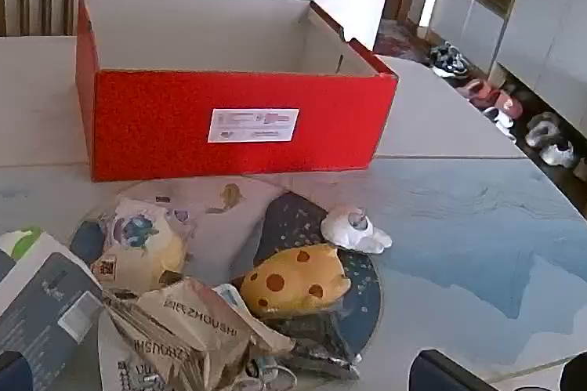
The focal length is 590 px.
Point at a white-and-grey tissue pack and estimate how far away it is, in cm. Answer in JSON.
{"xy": [9, 310], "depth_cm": 32.8}
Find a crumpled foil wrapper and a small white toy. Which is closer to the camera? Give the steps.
Crumpled foil wrapper: pixel (197, 330), depth ≈ 32.4 cm
Small white toy: pixel (354, 228), depth ≈ 47.8 cm
Compare the depths: 32.4 < 47.8
Closer to the camera: crumpled foil wrapper
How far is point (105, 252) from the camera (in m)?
0.395
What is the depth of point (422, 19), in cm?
319.6
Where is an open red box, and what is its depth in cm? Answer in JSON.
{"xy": [237, 122], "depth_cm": 51.1}
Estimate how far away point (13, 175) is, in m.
0.511
